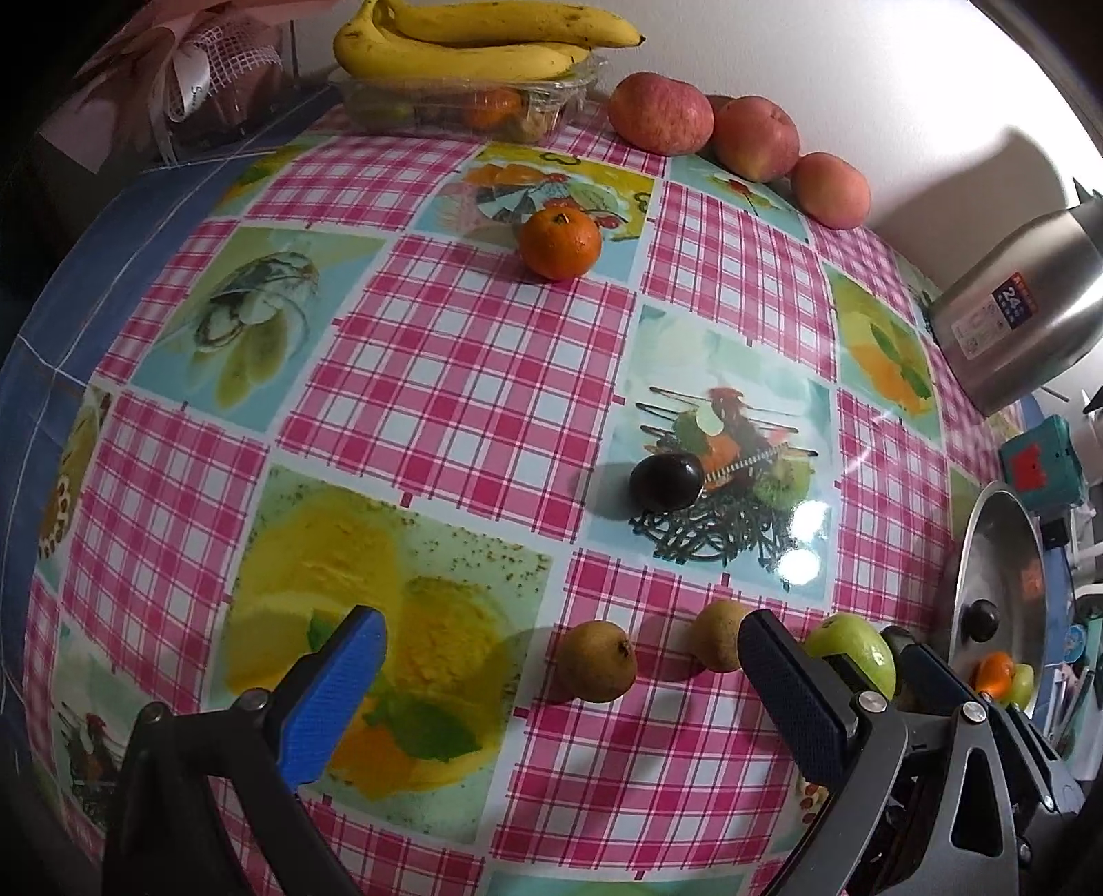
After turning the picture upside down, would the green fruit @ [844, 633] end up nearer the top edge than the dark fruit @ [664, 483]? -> yes
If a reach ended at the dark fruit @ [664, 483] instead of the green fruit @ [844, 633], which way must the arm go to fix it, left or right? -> right
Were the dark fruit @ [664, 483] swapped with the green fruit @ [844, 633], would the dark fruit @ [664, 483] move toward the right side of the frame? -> yes
